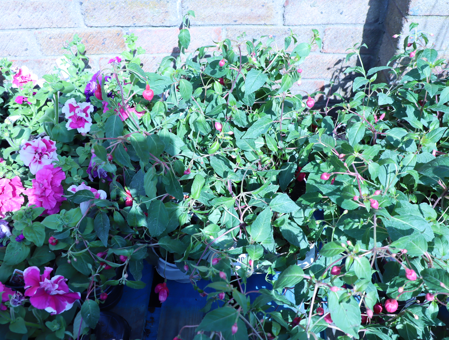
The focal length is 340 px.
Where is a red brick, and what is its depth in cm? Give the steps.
Pixel: (273, 31)
Endpoints: (226, 31), (322, 32)
Size in the image = √((322 - 226)² + (32 - 31)²) = 96 px
Real size ≈ 21.6 cm
Depth = focal length · real size / size in the image = 340 · 21.6 / 96 = 76.5 cm
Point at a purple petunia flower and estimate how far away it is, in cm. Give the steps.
Pixel: (96, 171)
Endpoints: (89, 163), (111, 180)
Size in the image = √((111 - 89)² + (180 - 163)²) = 28 px
Real size ≈ 4.9 cm
Depth = focal length · real size / size in the image = 340 · 4.9 / 28 = 59.5 cm
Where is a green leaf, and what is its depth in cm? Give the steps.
Pixel: (262, 225)
Endpoints: (256, 241), (269, 207)
Size in the image = √((269 - 256)² + (241 - 207)²) = 36 px
Real size ≈ 5.3 cm
Depth = focal length · real size / size in the image = 340 · 5.3 / 36 = 50.1 cm
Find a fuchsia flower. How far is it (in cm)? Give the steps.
Pixel: (48, 291)
Endpoints: (23, 273), (71, 306)
Size in the image = √((71 - 23)² + (306 - 273)²) = 58 px
Real size ≈ 8.3 cm
Depth = focal length · real size / size in the image = 340 · 8.3 / 58 = 48.7 cm
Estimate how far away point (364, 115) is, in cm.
61.9
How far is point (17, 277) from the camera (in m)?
0.538
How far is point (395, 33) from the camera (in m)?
0.717
